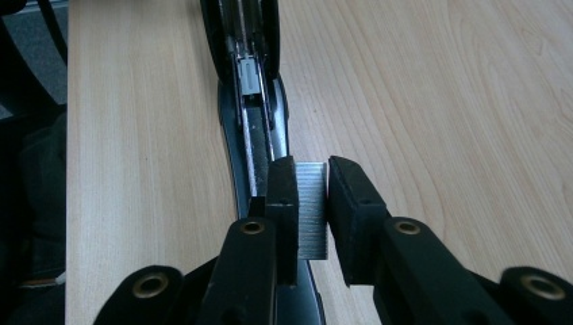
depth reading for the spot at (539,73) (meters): 0.259
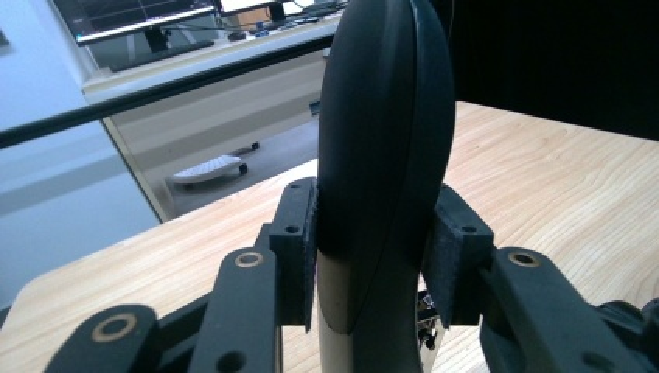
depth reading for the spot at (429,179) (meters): 0.078
